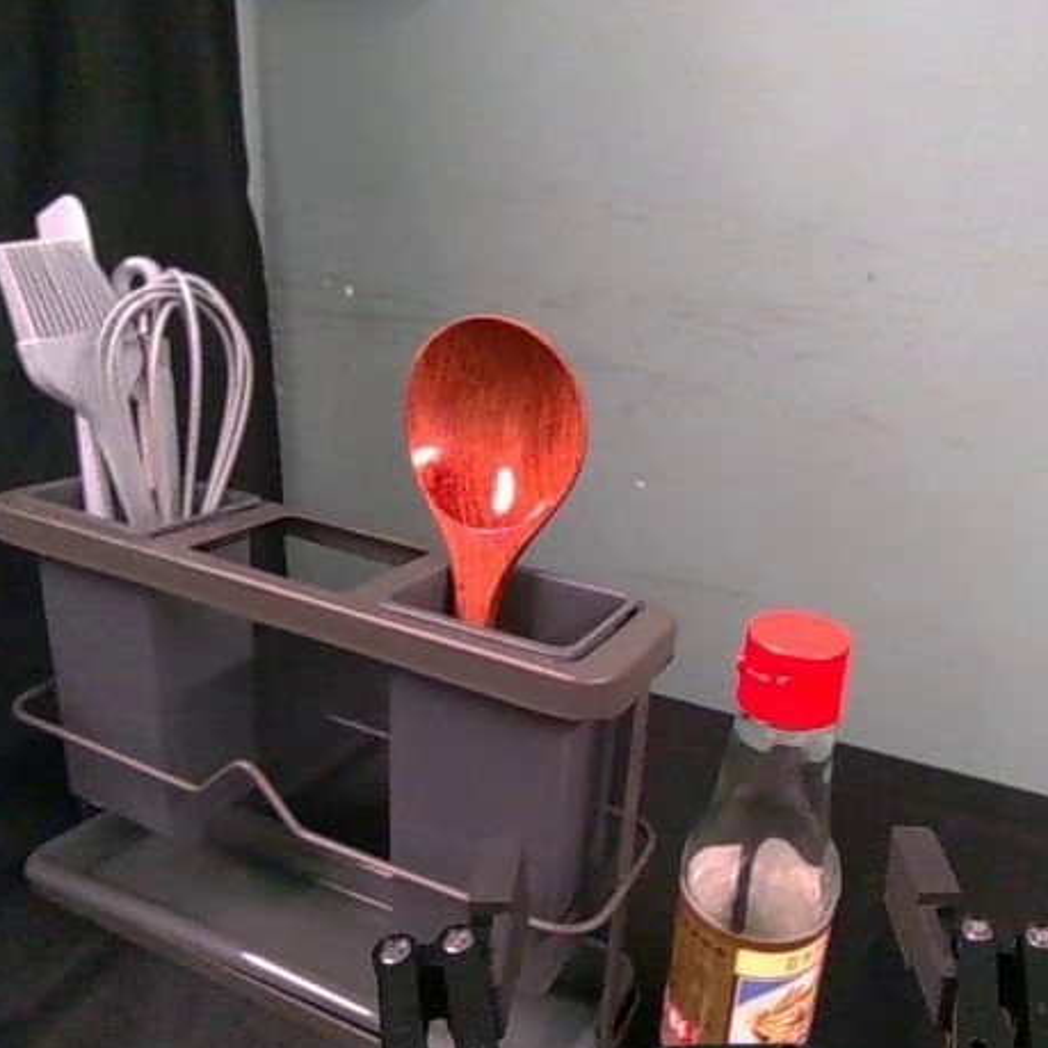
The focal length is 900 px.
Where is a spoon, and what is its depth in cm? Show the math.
Position in the image: (494, 396)
Edge pixels: (423, 488), (584, 438)
Size in pixels = √((584 - 423)² + (488 - 438)²) = 169 px
True size ≈ 5.4 cm
Depth = focal length × true size / size in pixels = 900 × 5.4 / 169 = 28.8 cm
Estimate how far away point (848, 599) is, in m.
0.812
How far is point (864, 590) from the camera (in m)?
0.803
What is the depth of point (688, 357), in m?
0.796
